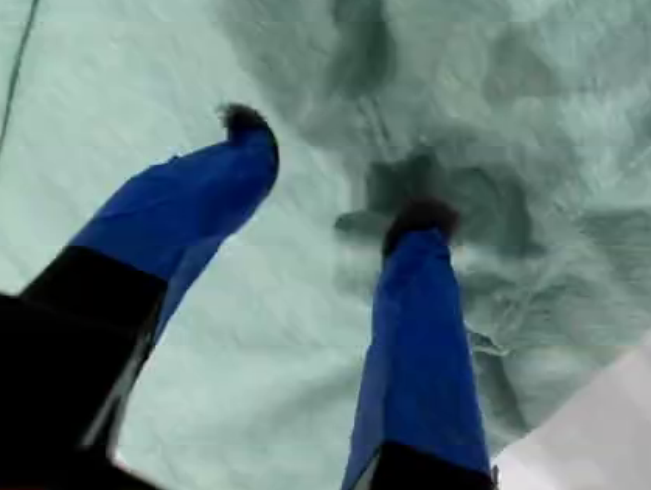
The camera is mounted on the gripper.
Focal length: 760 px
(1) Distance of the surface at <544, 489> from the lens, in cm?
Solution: 24.4
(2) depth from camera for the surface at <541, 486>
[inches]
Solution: 9.6
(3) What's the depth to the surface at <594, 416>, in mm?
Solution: 220
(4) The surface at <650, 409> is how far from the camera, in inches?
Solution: 8.3
